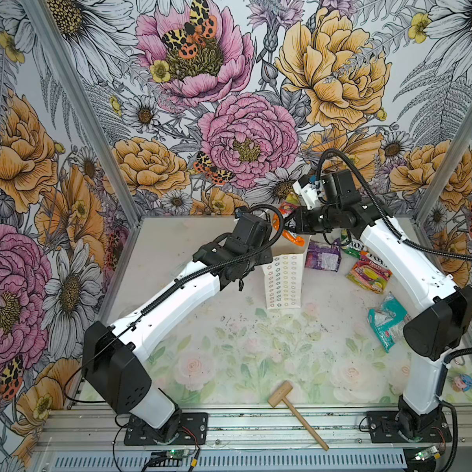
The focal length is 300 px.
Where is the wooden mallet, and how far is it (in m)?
(281, 393), 0.793 m
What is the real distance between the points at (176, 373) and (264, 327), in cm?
28.2
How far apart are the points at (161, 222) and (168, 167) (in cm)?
25.2
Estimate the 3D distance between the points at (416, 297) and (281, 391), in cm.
46.3
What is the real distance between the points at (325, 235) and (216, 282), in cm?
31.3
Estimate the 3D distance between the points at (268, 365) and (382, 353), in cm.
33.8
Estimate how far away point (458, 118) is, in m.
0.961
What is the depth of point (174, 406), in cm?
66.0
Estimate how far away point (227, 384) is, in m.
0.827
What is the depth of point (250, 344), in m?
0.903
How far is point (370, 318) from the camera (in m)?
0.911
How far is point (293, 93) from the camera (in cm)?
90.3
